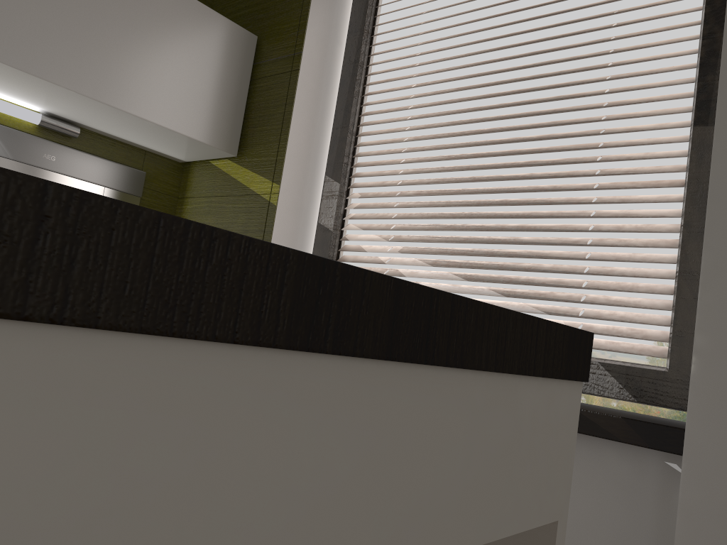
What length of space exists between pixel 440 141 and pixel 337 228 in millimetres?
9197

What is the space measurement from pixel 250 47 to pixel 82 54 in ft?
1.99

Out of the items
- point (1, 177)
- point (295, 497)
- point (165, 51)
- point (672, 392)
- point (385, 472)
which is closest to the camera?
point (1, 177)

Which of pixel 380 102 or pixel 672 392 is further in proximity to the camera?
pixel 380 102

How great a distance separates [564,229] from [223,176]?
120cm

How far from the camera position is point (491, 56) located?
11.2 m

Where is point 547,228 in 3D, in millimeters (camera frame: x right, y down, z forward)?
(469, -111, 1604)

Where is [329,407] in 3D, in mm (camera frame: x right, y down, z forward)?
(-20, 79, 368)

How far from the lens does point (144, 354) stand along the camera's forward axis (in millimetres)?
276

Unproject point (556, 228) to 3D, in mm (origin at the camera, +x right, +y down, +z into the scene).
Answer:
(487, -110, 1590)

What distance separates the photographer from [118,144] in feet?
7.11

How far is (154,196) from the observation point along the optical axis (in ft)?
7.49

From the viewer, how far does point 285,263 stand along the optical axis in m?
0.33

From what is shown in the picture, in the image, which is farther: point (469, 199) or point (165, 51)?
point (469, 199)

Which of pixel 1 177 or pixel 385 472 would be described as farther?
pixel 385 472

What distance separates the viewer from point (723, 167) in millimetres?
1093

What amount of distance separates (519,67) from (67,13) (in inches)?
48.6

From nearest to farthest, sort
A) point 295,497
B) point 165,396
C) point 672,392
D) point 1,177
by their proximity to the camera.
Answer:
point 1,177 < point 165,396 < point 295,497 < point 672,392

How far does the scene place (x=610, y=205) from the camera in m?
11.4

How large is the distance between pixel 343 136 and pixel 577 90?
10.6 meters

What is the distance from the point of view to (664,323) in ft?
4.56

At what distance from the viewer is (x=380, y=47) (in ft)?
35.4

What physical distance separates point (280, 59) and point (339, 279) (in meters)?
1.91
